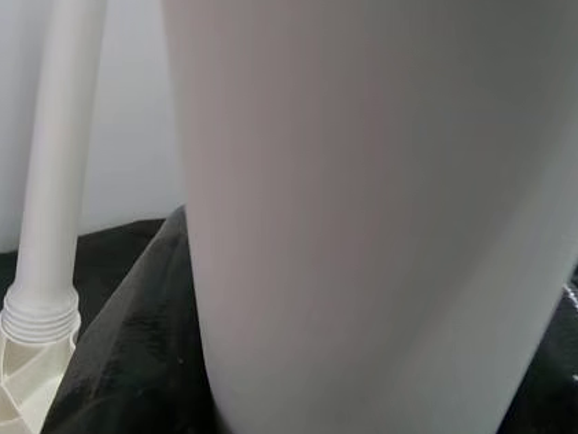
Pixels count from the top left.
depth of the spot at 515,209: About 56 mm.
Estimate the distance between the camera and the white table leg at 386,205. Approximately 55 mm.
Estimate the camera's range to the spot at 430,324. About 61 mm from the camera.
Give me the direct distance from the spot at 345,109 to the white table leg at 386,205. 11 mm
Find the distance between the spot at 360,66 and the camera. It's about 49 mm away.
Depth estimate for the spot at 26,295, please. It's about 322 mm away.
